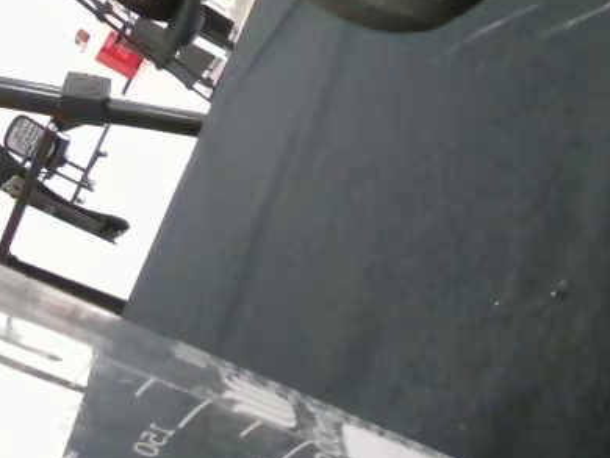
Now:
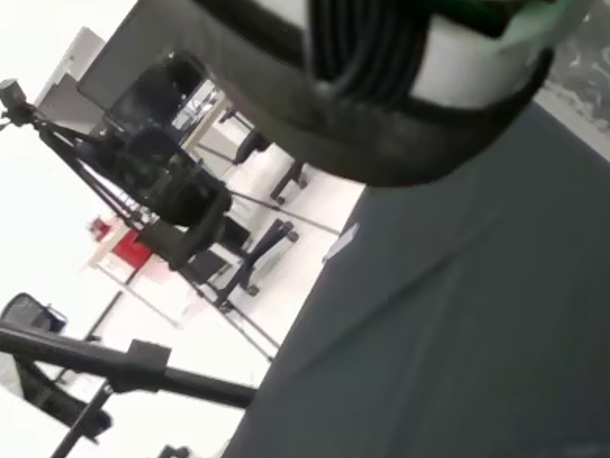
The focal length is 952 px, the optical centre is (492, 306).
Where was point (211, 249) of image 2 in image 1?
[196, 42]
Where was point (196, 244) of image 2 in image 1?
[177, 38]
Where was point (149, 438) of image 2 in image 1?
hidden
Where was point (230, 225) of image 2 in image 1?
[211, 16]
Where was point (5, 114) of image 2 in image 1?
out of view
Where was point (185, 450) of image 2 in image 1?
hidden
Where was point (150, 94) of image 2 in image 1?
out of view
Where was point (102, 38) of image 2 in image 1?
out of view
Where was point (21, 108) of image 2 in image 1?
out of view
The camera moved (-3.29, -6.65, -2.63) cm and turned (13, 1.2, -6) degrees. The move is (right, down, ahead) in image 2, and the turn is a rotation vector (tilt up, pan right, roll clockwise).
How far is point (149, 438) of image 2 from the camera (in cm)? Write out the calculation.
Match in image 1: hidden, so can't triangulate
Depth by eye ≈ 451.4 cm
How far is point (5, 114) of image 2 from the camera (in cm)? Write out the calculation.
Match in image 1: out of view, so can't triangulate
Depth by eye ≈ 319.7 cm
